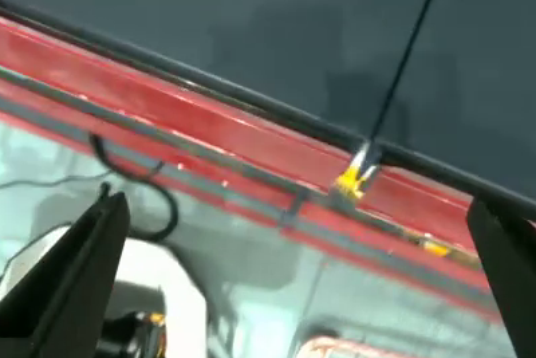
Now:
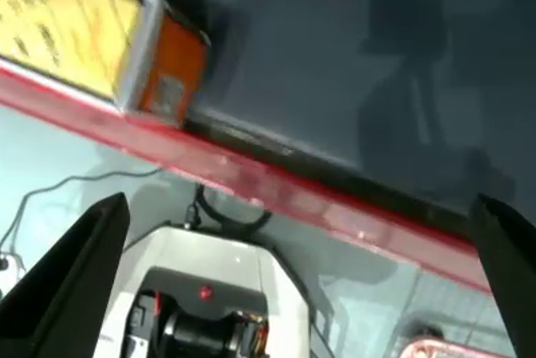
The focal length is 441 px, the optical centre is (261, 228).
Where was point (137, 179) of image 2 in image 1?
[43, 188]
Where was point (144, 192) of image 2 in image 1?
[50, 202]
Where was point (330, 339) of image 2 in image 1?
[233, 347]
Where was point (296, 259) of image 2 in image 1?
[200, 266]
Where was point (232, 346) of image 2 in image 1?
[130, 349]
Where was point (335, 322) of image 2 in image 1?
[238, 329]
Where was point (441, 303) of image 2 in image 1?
[339, 306]
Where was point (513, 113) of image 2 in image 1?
[227, 7]
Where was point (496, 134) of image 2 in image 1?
[215, 21]
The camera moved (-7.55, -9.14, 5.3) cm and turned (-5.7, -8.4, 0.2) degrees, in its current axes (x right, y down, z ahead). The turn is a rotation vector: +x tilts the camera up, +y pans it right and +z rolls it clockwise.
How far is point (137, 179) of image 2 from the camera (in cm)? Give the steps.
In image 1: (43, 188)
Lens distortion: small
Without the rotation = (43, 188) rotated by (5.7, 8.4, -0.2) degrees = (116, 147)
Disparity in y = 147 − 179 = -32 px
Pixels from centre = 147 − 228 = -81 px
Depth = (focal length × move down − pixels from centre × move ahead) ÷ disparity = (441 × (-9.14) − (-81) × 5.3) ÷ (-32) = (-4030.74 − (-429.3)) ÷ (-32) = -3601.44 ÷ (-32) = 112.5 cm
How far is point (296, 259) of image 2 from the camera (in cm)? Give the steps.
In image 1: (200, 266)
Lens distortion: small
Without the rotation = (200, 266) rotated by (5.7, 8.4, -0.2) degrees = (265, 222)
Disparity in y = 222 − 259 = -37 px
Pixels from centre = 222 − 228 = -6 px
Depth = (focal length × move down − pixels from centre × move ahead) ÷ disparity = (441 × (-9.14) − (-6) × 5.3) ÷ (-37) = (-4030.74 − (-31.8)) ÷ (-37) = -3998.94 ÷ (-37) = 108.1 cm
